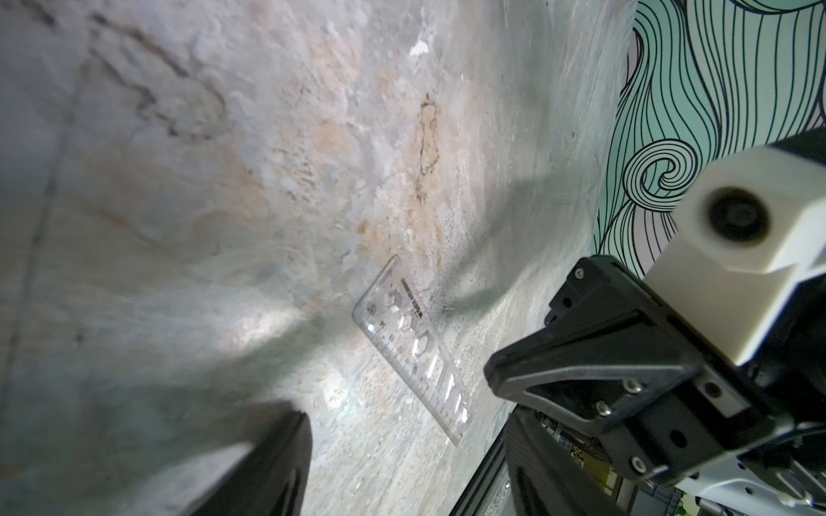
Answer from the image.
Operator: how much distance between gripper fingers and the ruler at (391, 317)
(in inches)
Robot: Measured at the fingertips, my distance to the ruler at (391, 317) is 1.7 in.
